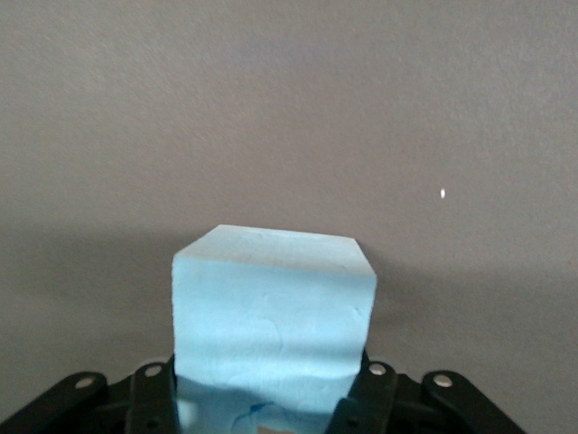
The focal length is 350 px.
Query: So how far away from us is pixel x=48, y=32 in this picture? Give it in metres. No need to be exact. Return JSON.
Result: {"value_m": 0.16}
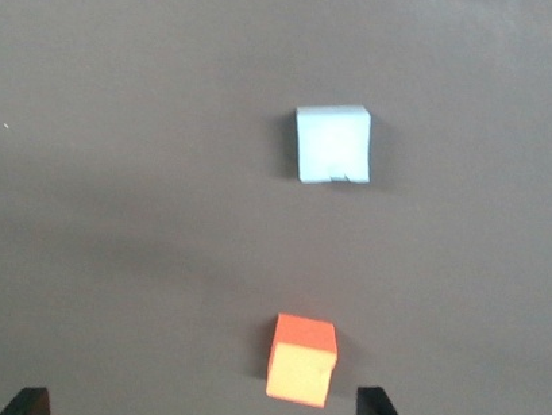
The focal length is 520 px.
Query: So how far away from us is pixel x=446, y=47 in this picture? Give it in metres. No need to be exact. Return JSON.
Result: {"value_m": 0.49}
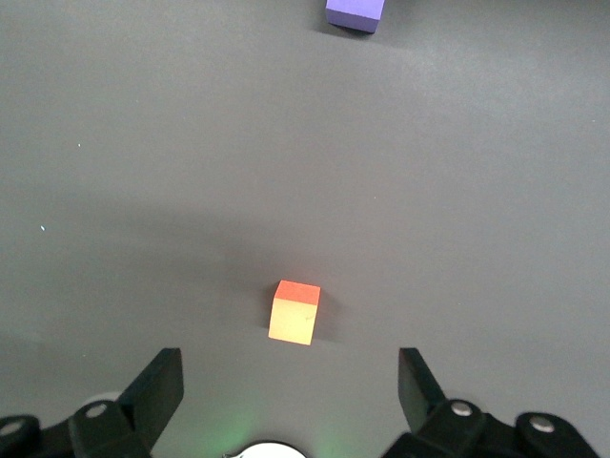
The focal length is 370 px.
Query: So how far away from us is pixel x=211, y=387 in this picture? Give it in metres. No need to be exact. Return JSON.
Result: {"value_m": 0.61}
